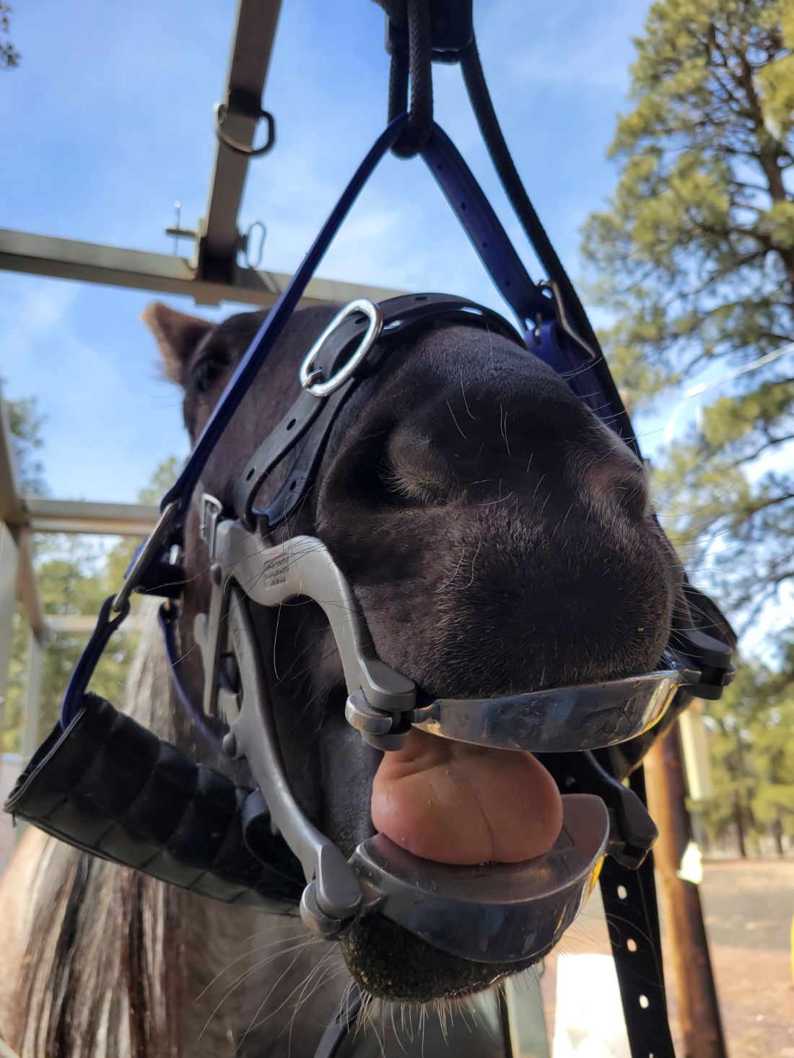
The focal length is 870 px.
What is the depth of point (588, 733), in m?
0.303
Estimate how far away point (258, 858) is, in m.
0.415
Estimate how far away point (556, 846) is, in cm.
35.3
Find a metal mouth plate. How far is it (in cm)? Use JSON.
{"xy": [556, 715], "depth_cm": 29.5}
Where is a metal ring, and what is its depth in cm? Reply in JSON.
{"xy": [356, 356], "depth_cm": 37.2}
